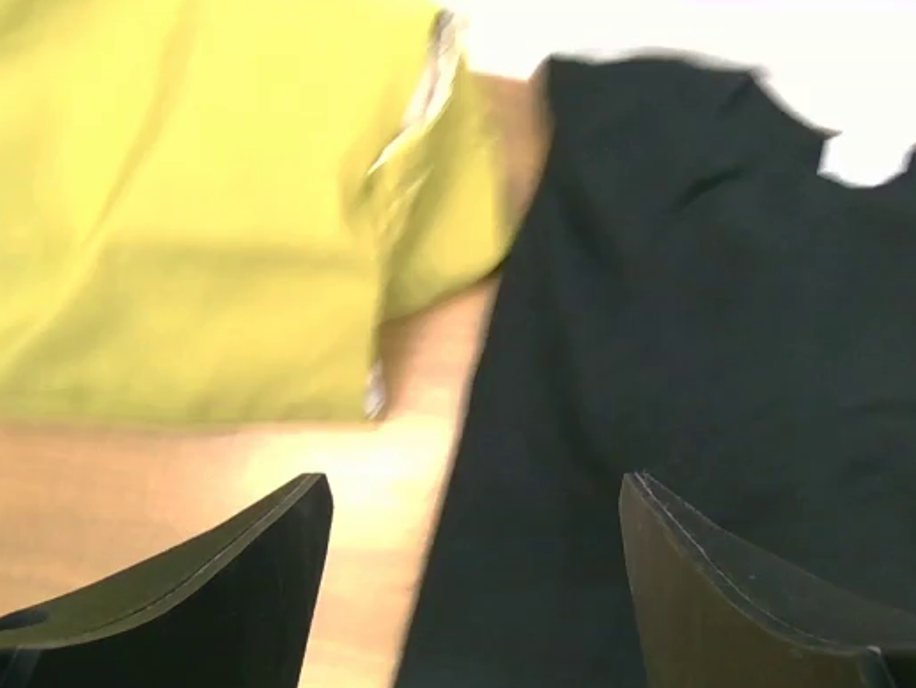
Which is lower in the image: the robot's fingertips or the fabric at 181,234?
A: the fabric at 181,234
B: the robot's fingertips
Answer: B
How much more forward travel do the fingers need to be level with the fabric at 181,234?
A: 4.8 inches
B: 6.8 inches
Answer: A
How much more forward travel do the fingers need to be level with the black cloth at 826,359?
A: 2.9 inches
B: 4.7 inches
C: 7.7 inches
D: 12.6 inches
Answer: B
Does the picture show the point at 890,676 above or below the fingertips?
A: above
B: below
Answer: B
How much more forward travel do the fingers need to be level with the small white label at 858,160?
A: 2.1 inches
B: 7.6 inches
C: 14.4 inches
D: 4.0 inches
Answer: B
